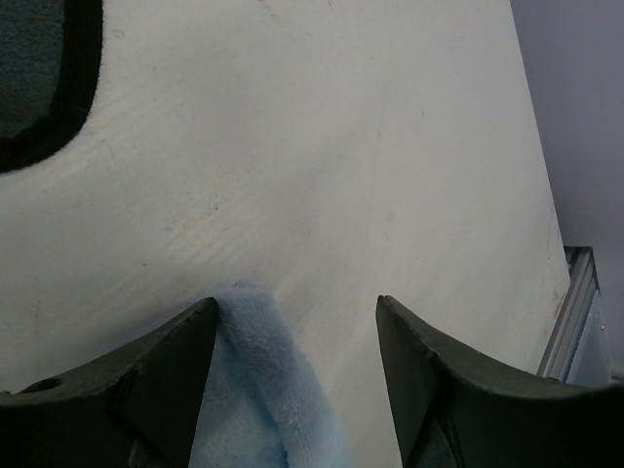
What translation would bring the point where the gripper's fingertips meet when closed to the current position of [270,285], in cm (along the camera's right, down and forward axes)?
(-1.4, -0.2, 2.8)

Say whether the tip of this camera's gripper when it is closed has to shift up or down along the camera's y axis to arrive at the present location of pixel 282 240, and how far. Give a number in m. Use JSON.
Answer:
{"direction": "up", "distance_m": 0.023}

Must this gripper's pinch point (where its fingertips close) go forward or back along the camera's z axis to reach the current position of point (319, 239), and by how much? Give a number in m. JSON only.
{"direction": "forward", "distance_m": 0.046}

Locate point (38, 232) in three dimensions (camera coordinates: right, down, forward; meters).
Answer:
(-0.087, -0.001, 0.117)

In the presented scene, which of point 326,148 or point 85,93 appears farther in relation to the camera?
point 326,148

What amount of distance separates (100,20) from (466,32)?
260 millimetres

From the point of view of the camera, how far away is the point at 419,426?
0.091 meters

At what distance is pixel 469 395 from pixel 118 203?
12.3 cm

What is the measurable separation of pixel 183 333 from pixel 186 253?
4.8 centimetres

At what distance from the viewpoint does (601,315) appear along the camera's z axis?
1.868 ft

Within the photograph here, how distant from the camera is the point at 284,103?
6.96 inches

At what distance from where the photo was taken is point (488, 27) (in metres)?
0.310

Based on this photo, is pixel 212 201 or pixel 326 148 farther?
pixel 326 148

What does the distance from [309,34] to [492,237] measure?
23.5cm

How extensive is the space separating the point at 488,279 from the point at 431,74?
178mm

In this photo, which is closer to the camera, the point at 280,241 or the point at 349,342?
the point at 280,241

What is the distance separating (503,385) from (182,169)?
0.128 metres

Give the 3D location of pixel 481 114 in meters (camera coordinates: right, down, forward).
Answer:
(0.132, -0.099, 0.306)

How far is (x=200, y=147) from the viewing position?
15.0 centimetres

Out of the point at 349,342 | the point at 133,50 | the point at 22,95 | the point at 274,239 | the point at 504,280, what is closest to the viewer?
the point at 22,95

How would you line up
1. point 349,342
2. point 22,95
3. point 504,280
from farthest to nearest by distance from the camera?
1. point 504,280
2. point 349,342
3. point 22,95

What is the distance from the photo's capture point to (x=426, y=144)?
0.256m

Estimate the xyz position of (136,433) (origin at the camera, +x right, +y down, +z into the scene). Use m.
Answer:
(-0.038, 0.041, 0.079)

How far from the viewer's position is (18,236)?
11.4 centimetres

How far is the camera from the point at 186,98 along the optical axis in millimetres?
146

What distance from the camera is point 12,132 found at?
0.109 metres

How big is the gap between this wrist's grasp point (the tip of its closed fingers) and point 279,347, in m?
0.030
